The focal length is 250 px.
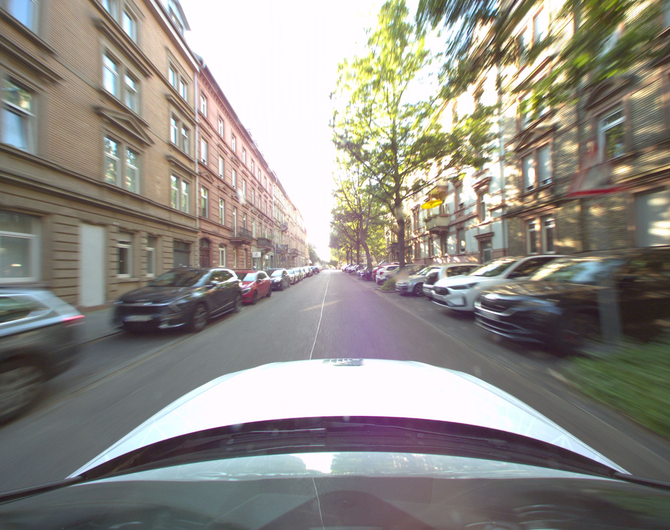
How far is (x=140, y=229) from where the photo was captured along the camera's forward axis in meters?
11.5

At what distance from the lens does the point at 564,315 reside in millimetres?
3807

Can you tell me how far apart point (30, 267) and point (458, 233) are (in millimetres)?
24816

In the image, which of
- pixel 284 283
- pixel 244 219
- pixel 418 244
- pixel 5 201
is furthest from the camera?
pixel 418 244

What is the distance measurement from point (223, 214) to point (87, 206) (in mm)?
12438

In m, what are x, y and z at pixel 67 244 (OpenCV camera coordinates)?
(-9.03, -0.62, 8.31)

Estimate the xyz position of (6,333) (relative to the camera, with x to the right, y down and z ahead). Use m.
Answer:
(-3.57, 0.74, 2.69)

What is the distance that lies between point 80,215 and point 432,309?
41.1 feet

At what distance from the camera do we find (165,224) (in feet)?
43.3

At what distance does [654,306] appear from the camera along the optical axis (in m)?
3.77

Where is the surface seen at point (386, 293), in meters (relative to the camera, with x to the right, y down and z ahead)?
(2.50, 1.55, 13.37)

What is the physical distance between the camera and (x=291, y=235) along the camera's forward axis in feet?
177

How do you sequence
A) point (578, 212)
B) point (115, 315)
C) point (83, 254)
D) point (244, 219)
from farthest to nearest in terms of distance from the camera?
point (244, 219) > point (578, 212) > point (83, 254) > point (115, 315)

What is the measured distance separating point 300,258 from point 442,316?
62.3 meters

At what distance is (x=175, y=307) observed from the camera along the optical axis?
5.82 m

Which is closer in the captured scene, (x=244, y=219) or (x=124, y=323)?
(x=124, y=323)

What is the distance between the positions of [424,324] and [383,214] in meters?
19.4

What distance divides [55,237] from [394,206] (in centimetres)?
1385

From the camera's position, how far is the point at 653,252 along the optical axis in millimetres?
4036

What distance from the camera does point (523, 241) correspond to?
1435 centimetres

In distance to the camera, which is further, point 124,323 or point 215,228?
point 215,228

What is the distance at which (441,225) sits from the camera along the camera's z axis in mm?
23198

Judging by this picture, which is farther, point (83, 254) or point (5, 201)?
point (83, 254)
